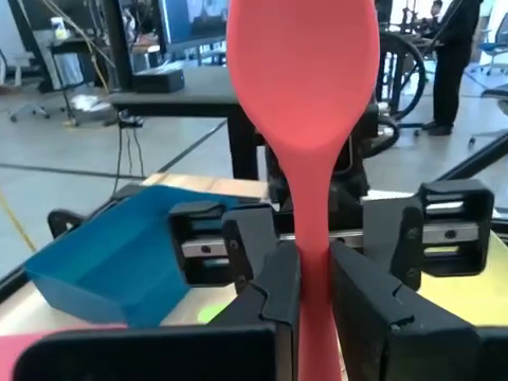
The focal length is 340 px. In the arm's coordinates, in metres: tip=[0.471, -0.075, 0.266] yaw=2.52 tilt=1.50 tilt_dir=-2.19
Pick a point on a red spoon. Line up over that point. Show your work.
Red spoon: at (303, 116)
Spot straight below the gripper: (312, 254)
Offset right in the picture ≈ -0.004 m
Offset up in the picture ≈ 0.006 m
Picture right, in the arm's axes = (cos(yaw), sin(yaw)) = (cos(2.52), sin(2.52)) = (-0.813, 0.582)
Picture up, in the arm's axes = (-sin(yaw), cos(yaw)) = (-0.582, -0.813)
Move = offset right * picture right + offset up * picture up = -0.004 * (-0.813, 0.582) + 0.006 * (-0.582, -0.813) = (0.000, -0.007) m
Target = tip + move = (0.471, -0.075) + (0.000, -0.007) = (0.471, -0.082) m
Distance to move = sqrt(0.000^2 + (-0.007)^2) = 0.007 m
Lined up before the move (within 0.02 m)? 0.007 < 0.02, so yes
